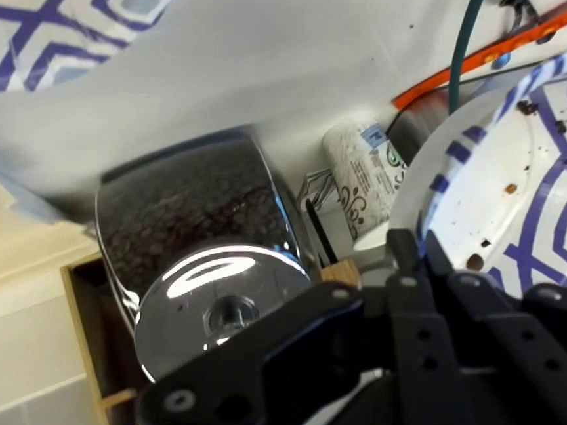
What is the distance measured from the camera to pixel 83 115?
32.5 centimetres

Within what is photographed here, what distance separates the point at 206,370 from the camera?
0.09m

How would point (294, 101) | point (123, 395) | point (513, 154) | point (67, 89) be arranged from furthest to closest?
point (123, 395) → point (294, 101) → point (67, 89) → point (513, 154)

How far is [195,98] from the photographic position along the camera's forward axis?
349mm

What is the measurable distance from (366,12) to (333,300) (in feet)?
0.88

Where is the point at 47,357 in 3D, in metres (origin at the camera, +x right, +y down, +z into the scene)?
(-0.277, 0.171, 0.594)

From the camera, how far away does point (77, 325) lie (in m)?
0.50

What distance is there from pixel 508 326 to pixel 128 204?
0.30 meters

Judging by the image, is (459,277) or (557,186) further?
(557,186)

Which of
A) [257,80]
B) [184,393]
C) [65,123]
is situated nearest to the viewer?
[184,393]

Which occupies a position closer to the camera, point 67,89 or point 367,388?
point 367,388

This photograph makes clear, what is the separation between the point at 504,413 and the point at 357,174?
366 mm

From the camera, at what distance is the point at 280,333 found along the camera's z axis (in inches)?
4.08

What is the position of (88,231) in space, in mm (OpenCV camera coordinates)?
(-162, 16, 418)

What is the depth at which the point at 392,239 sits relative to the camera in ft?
0.52

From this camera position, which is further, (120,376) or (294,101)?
(120,376)

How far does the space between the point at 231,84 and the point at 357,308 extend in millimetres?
266

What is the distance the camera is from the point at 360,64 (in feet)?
1.26

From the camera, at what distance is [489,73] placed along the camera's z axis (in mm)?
477

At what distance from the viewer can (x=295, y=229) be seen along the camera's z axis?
1.151ft

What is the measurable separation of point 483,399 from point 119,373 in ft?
1.68

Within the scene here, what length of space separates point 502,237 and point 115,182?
279mm

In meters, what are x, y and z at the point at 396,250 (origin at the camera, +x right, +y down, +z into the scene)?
(0.035, 0.012, 0.148)
